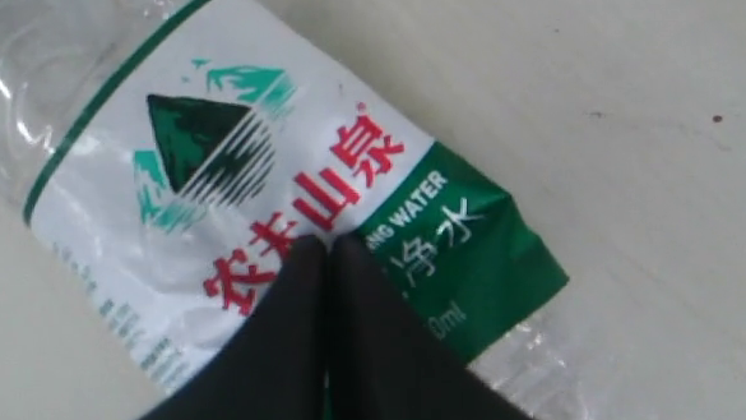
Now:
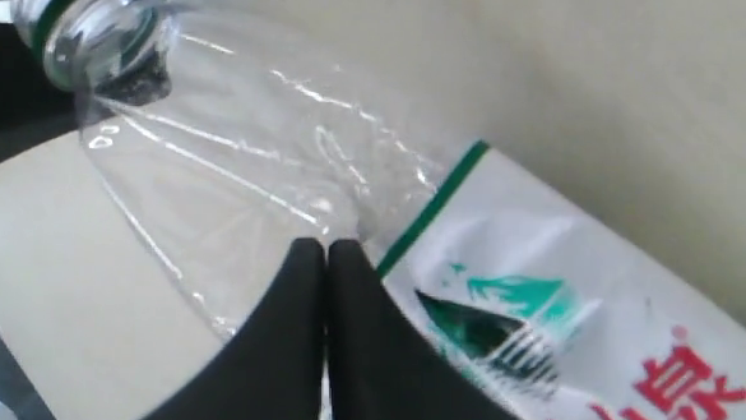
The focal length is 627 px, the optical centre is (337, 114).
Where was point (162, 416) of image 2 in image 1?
on the gripper
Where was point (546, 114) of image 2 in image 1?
out of view
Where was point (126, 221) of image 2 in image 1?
out of view
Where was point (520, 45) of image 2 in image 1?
out of view
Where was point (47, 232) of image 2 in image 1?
out of view
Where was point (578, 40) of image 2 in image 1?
out of view
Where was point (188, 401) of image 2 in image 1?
on the gripper
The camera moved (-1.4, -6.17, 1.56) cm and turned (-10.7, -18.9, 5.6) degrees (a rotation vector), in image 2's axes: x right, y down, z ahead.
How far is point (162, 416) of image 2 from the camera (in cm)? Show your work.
In image 1: it moves with the camera, so can't triangulate
Depth ~ 6.4 cm
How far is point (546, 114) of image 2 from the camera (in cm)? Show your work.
In image 1: out of view, so can't triangulate
Depth ~ 11.7 cm
